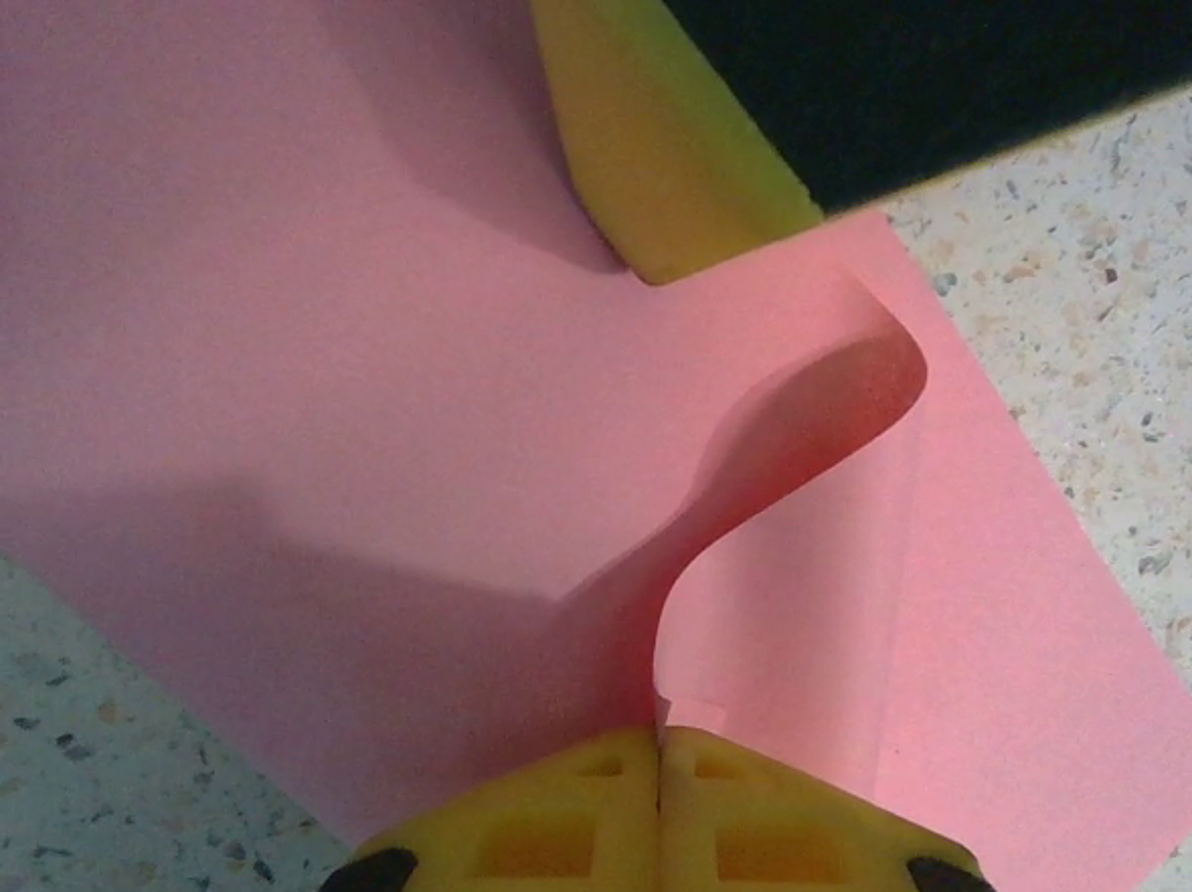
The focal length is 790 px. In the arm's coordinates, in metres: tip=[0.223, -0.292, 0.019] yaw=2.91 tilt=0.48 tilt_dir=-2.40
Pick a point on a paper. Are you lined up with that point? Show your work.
Paper: pixel (361, 446)
Going straight down, the gripper lands at: (639, 743)
Error right in the picture ≈ -0.033 m
Error up in the picture ≈ 0.039 m
Picture right, in the arm's axes = (cos(yaw), sin(yaw)) = (cos(2.91), sin(2.91)) = (-0.973, 0.230)
Picture up, in the arm's axes = (-sin(yaw), cos(yaw)) = (-0.230, -0.973)
Move = error right × picture right + error up × picture up = -0.033 × (-0.973, 0.230) + 0.039 × (-0.230, -0.973) = (0.023, -0.046) m
New position = tip + move = (0.223, -0.292) + (0.023, -0.046) = (0.246, -0.338) m
Distance to move = √(0.023² + (-0.046)²) = 0.051 m
Lined up (within 0.02 m)? 0.051 ≥ 0.02, so no
